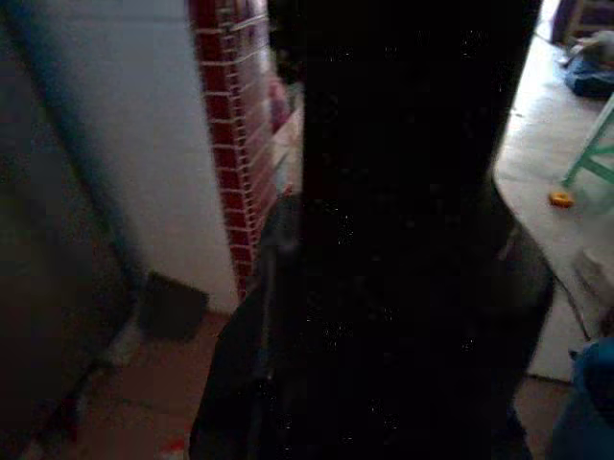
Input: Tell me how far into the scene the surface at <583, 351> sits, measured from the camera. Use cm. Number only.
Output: 67.7
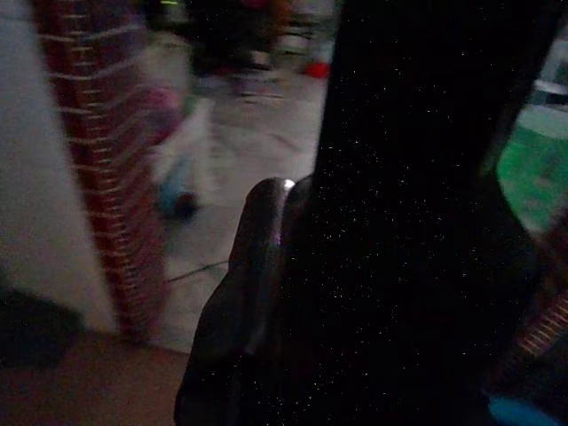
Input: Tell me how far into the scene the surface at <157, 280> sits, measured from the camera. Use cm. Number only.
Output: 90.2
